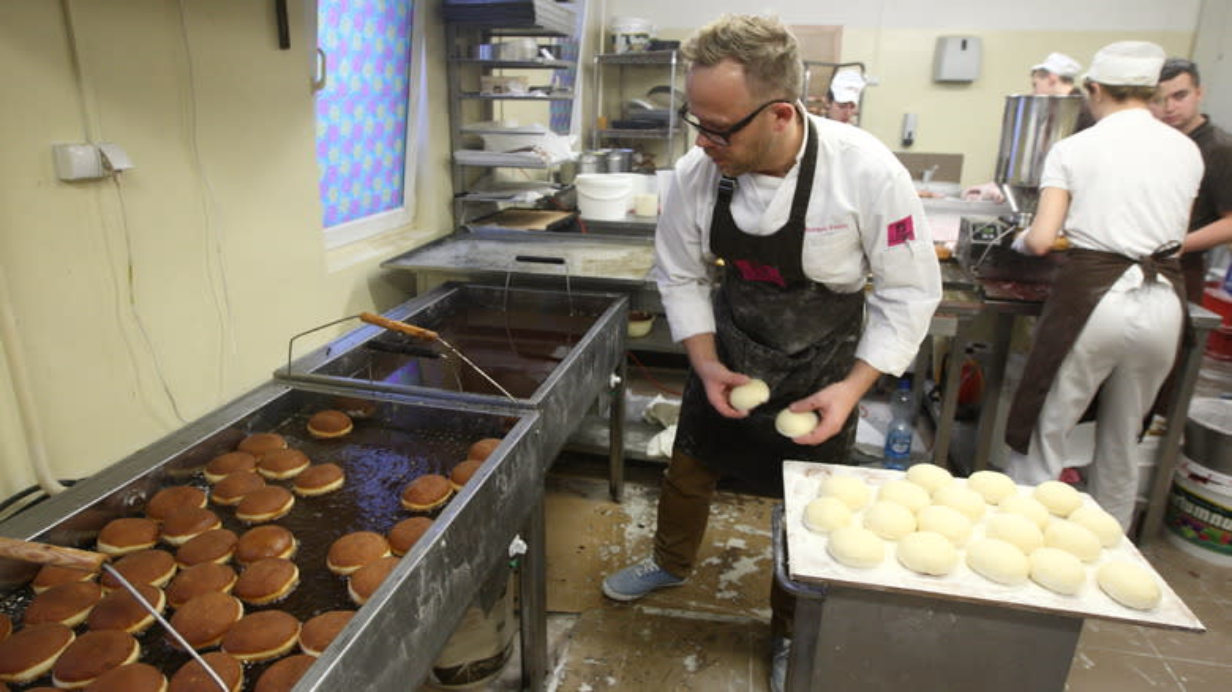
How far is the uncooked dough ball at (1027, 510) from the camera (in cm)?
154.1
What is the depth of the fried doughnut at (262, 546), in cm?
138.9
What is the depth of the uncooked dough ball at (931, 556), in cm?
132.8
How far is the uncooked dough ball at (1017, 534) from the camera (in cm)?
142.6
